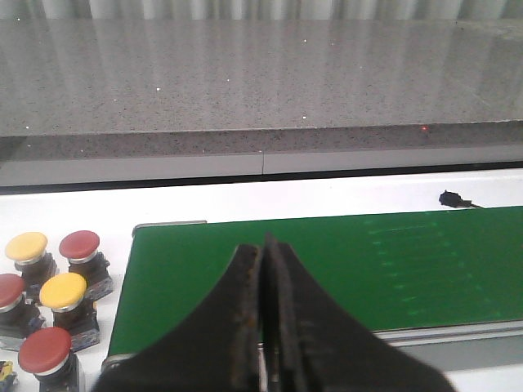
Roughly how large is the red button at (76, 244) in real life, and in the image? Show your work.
Physical size: about 3.8 cm
Endpoints: (60, 244), (99, 244)
Size in pixels = 99 - 60 = 39 px
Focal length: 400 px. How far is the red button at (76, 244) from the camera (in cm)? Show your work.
Distance from the camera = focal length * physical size / size in pixels = 400 * 3.8 / 39 = 39.0 cm
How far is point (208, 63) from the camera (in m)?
0.79
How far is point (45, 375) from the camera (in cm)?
31.1
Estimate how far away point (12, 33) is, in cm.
91.7
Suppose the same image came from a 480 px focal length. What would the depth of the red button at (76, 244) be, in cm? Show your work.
Distance from the camera = focal length * physical size / size in pixels = 480 * 3.8 / 39 = 46.8 cm
